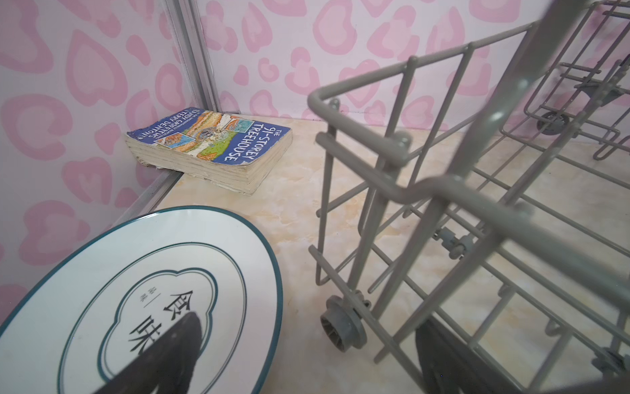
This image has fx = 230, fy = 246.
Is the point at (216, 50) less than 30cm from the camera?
No.
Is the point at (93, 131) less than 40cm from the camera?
Yes.
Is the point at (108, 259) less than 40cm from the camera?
Yes.
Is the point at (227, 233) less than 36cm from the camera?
Yes.
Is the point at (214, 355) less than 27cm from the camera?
Yes.
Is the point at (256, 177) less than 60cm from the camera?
Yes.
